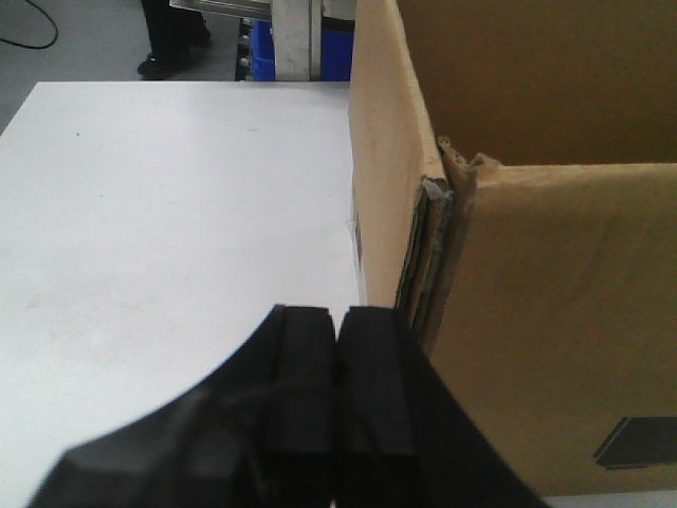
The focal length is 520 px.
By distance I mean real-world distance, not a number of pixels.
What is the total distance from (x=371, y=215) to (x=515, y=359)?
0.342 feet

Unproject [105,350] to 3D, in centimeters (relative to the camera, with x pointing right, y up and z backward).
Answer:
(-17.3, -9.4, -40.9)

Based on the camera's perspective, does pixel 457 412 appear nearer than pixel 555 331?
Yes

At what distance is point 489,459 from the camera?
2.68 inches

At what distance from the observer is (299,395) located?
0.263 ft

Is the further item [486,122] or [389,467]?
[486,122]

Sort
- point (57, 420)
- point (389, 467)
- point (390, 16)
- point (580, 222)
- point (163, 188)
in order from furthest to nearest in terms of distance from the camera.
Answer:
point (163, 188) > point (57, 420) > point (390, 16) > point (580, 222) > point (389, 467)

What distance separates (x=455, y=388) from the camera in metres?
0.209

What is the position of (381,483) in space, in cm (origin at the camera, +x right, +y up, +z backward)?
(0.7, -3.3, -6.9)

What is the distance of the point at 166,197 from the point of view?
1.818ft

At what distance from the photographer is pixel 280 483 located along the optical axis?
0.239ft

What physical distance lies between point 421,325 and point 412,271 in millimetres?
20

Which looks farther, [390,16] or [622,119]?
[622,119]

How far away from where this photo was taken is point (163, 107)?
27.14 inches

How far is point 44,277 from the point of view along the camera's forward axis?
46.3 cm

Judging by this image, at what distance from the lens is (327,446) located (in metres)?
0.072

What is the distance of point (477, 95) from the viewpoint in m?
0.401

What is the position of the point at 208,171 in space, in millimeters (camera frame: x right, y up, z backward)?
(-133, 65, -589)

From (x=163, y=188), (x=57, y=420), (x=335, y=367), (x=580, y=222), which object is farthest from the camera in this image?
(x=163, y=188)

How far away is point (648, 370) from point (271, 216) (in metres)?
0.385

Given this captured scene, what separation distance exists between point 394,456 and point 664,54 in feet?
1.386

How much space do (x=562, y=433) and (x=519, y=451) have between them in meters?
0.024

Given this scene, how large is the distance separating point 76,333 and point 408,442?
41.3 cm
